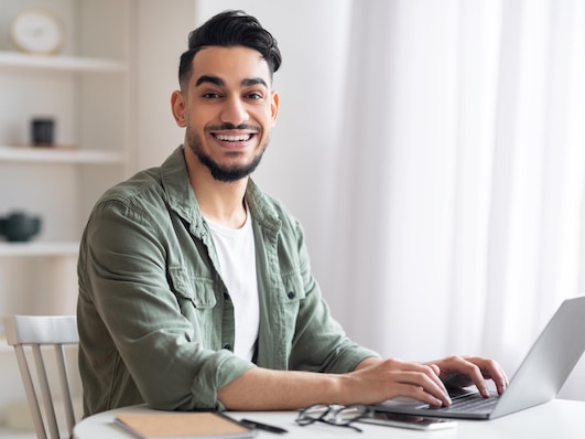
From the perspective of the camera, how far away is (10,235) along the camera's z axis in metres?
3.83

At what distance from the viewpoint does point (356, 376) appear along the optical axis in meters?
1.71

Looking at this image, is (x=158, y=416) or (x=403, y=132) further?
(x=403, y=132)

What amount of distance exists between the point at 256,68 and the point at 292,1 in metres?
1.58

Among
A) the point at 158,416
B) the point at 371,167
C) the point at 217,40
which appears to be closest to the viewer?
the point at 158,416

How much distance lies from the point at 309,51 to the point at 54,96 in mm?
1094

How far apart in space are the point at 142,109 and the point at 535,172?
1717 mm

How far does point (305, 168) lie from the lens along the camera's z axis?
3.69 metres

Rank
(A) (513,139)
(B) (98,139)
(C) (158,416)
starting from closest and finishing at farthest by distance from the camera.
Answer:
1. (C) (158,416)
2. (A) (513,139)
3. (B) (98,139)

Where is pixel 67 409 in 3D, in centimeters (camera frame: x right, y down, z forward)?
(-48, 41, 216)

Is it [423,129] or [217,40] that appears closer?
[217,40]

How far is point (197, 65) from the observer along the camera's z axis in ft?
7.02

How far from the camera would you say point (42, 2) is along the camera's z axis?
13.2ft

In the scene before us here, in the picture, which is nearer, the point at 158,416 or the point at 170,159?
the point at 158,416

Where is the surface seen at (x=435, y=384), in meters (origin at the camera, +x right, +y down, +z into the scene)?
(0.24, 0.27, 1.67)

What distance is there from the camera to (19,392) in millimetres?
4023

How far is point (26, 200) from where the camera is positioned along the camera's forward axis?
13.2 ft

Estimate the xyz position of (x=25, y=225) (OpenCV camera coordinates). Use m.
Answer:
(-1.02, 0.02, 3.85)

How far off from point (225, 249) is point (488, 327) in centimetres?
115

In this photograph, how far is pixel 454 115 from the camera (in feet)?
10.6

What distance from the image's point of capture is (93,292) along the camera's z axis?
1930mm

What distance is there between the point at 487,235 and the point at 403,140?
0.50 meters

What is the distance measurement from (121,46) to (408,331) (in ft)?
5.42
